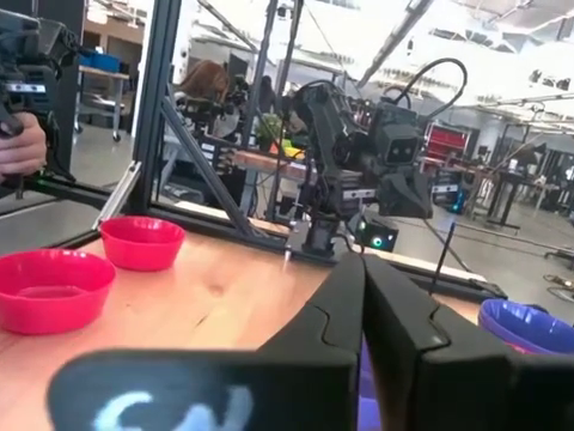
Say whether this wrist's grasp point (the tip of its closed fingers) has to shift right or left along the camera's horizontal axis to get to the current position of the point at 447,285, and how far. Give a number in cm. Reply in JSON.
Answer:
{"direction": "right", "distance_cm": 33.6}

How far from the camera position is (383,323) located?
0.077 metres

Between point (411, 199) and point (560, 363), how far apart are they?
0.535 meters

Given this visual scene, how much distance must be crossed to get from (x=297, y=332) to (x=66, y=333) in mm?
507

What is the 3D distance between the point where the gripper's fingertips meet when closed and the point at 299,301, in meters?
0.575

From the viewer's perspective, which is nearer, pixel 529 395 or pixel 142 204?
pixel 529 395

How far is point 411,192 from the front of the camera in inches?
21.58

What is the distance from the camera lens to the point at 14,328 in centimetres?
46.7

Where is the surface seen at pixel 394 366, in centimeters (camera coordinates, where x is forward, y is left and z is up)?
(7.2, -2.0, -2.9)

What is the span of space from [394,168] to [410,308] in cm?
51.4

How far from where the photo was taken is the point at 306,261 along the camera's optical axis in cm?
82.9

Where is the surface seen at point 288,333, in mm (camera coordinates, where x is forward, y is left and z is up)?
(64, 0, -19)

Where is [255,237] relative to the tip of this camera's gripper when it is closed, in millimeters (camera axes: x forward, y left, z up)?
(781, 91, -30)

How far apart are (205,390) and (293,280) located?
718 millimetres

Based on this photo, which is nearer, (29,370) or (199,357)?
(199,357)

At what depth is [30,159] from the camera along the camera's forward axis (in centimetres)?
57.0

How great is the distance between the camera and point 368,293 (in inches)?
3.38

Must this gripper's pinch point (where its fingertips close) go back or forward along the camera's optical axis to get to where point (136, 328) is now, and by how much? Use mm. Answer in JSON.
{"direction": "forward", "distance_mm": 407}

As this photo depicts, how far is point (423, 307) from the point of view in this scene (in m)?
0.071

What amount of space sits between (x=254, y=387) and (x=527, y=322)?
55.1 cm

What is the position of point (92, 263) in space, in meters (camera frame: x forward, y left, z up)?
(0.573, 0.270, -0.068)

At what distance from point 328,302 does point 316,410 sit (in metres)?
0.039

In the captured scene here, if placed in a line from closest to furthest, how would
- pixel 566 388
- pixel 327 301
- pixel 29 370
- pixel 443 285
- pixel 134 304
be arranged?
pixel 566 388, pixel 327 301, pixel 29 370, pixel 134 304, pixel 443 285

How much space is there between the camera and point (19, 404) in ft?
1.212

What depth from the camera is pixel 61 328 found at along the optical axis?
47.7cm

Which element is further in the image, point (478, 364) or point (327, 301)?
point (327, 301)

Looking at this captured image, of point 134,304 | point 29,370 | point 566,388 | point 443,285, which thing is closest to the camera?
point 566,388
